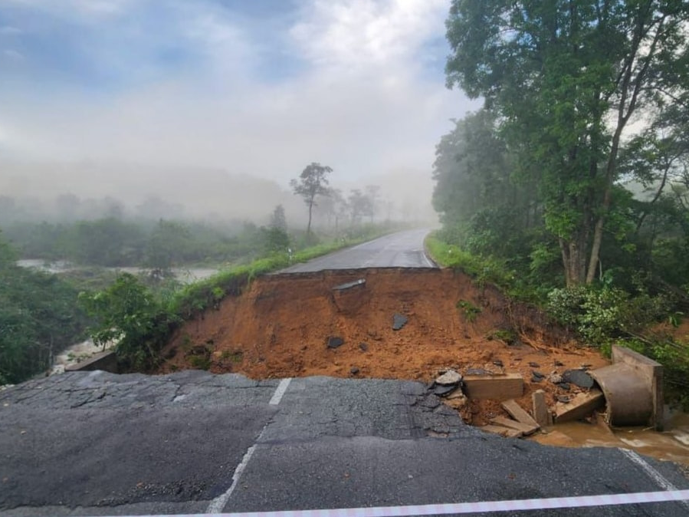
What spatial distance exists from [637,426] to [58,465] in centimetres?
678

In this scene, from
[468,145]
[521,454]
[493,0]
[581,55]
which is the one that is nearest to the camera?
[521,454]

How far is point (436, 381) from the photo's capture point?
16.4ft

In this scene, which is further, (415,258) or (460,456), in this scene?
(415,258)

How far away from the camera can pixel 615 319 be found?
20.0ft

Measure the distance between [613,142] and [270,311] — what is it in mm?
9642

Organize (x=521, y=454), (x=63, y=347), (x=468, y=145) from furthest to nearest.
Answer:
(x=468, y=145)
(x=63, y=347)
(x=521, y=454)

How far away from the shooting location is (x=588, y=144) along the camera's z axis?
8.20 metres

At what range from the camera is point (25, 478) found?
11.8 feet

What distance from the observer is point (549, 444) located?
3.83 metres

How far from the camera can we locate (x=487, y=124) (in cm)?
1901

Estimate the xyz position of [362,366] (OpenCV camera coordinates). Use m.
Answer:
(0.35, 1.88, 6.08)

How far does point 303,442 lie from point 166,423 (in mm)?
1738

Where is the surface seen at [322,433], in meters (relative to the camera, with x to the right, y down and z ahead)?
(-0.21, 1.92, 3.89)

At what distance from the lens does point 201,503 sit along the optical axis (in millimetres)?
3005

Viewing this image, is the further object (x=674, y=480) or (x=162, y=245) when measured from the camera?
(x=162, y=245)

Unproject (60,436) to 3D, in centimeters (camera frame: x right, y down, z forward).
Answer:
(-308, 196, 429)

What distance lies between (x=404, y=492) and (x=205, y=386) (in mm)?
3566

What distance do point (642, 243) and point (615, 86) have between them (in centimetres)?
550

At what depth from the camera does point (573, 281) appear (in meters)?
9.56

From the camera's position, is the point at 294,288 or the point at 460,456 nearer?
the point at 460,456

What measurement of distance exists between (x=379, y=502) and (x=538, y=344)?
5.60 m

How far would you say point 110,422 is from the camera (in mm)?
4518
